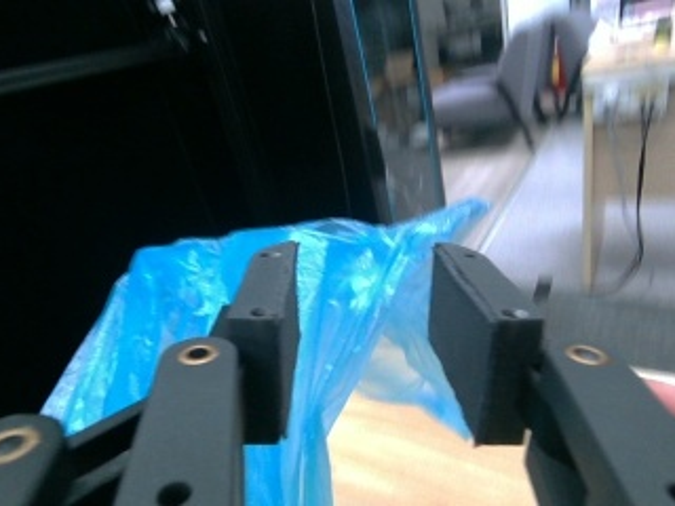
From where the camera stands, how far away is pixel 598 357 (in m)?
0.069

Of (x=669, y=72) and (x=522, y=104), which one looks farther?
(x=522, y=104)

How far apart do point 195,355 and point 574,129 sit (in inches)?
141.69

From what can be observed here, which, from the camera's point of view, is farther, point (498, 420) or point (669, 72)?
point (669, 72)

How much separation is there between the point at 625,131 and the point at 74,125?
4.722ft

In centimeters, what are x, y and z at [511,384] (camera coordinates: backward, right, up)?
(-7.4, 2.8, -2.1)

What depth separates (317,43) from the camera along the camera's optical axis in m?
1.207

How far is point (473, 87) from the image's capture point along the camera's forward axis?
2958mm

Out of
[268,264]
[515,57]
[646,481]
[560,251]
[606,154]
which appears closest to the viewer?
[646,481]

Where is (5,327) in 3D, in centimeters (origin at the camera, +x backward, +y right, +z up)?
(-101.5, -75.3, -17.0)

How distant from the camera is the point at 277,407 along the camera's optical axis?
0.076 m

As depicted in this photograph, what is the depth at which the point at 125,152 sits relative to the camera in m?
1.196

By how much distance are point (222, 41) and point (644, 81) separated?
1.146m

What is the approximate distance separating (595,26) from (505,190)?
1755 millimetres

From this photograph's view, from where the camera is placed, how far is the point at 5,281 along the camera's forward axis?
1003mm

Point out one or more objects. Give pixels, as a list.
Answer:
- bag (197,306)

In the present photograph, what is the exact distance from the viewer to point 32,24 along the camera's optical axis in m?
0.990

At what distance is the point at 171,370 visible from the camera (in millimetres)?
64
